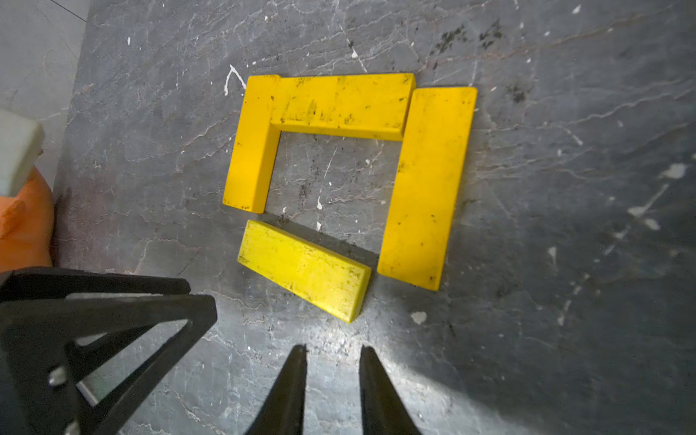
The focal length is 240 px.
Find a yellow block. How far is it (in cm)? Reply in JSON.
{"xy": [440, 112], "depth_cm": 11.6}
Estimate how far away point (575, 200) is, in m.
0.104
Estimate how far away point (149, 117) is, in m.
0.257
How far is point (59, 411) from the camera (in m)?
0.090
